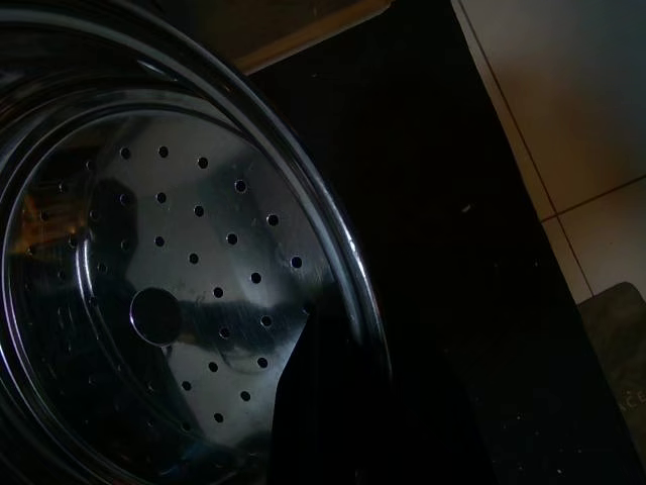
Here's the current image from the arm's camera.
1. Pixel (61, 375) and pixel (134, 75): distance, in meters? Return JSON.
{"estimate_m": 0.149}
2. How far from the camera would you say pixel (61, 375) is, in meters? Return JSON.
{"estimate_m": 0.194}
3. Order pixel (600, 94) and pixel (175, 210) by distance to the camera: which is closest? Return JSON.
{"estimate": "pixel (175, 210)"}
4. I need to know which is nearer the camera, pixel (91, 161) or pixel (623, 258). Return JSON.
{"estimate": "pixel (91, 161)"}
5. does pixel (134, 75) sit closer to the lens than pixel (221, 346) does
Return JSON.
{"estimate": true}
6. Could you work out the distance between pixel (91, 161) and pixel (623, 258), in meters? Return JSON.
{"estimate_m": 0.658}
